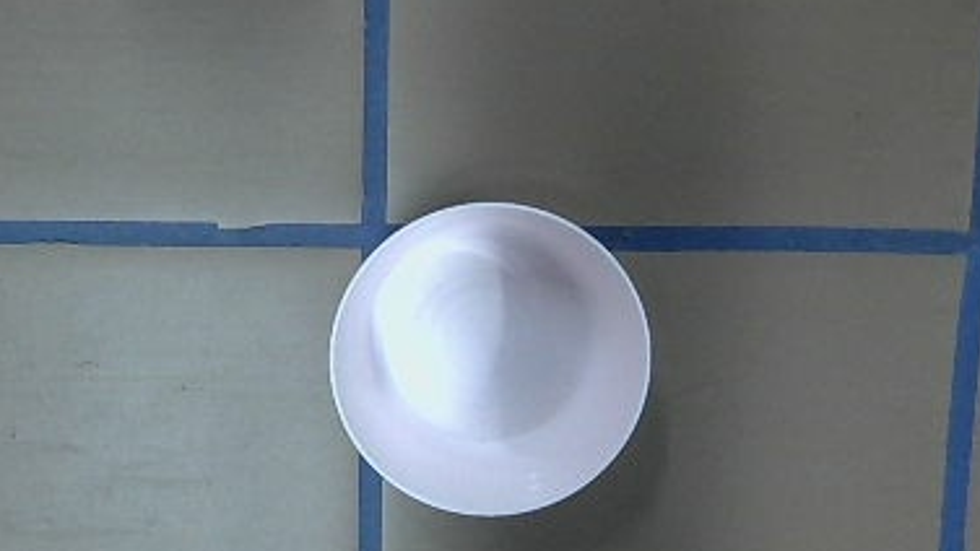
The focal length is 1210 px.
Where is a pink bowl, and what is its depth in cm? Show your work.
Pixel: (492, 359)
Edges: (331, 359), (651, 359)
Size in pixels = 651 - 331 = 320 px
Physical size: about 12.2 cm
Depth = focal length * physical size / size in pixels = 1210 * 12.2 / 320 = 46.1 cm
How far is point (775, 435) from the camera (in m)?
0.490
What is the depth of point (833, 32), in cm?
46.7
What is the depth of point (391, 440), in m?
0.477
